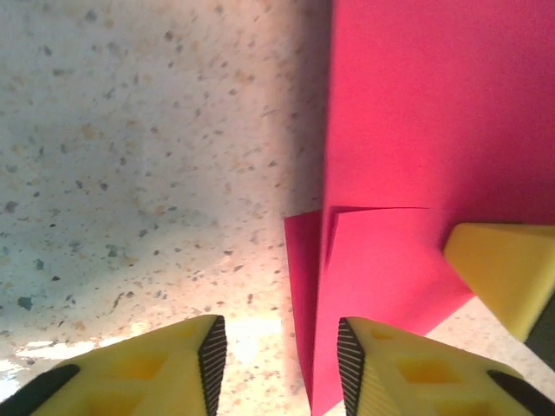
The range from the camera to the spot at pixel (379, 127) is 12.1 centimetres.
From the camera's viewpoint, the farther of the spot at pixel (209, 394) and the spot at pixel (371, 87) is the spot at pixel (371, 87).
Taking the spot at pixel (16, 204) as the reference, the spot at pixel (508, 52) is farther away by 2.4 centimetres.
